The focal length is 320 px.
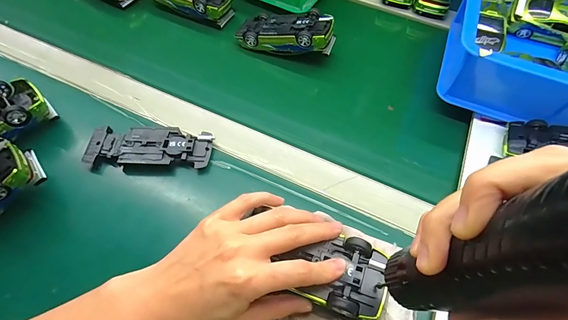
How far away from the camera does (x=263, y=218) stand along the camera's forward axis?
23.1 centimetres

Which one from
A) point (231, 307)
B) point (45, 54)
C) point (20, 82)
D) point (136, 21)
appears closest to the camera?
point (231, 307)

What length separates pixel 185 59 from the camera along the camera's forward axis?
1.716ft

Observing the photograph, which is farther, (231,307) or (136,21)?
(136,21)

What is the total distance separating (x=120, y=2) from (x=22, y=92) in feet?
0.641

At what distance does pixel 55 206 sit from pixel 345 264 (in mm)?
269

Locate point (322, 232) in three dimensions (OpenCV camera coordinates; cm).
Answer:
(2.9, 5.3, 23.7)

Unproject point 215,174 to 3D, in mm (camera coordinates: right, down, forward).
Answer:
(-71, 15, 337)

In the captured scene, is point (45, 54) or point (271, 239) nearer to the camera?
point (271, 239)

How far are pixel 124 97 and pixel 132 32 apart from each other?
19.0 centimetres

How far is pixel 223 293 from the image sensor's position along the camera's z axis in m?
0.197

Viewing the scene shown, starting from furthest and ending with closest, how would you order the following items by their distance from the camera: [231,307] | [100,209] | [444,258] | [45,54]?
[45,54] → [100,209] → [231,307] → [444,258]

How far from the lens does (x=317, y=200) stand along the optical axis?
32.7cm

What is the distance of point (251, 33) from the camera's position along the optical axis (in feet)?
1.393

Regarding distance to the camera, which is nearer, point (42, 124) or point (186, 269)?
point (186, 269)

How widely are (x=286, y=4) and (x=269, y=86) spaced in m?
0.141

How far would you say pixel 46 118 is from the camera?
34.2 centimetres

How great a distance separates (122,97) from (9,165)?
0.134 meters

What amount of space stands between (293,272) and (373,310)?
70mm

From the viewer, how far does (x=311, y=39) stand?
0.397m

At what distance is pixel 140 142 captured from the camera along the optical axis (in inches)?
13.22

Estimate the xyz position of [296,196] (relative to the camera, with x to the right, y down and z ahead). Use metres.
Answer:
(0.013, 0.037, 0.327)

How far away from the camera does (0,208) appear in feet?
0.931
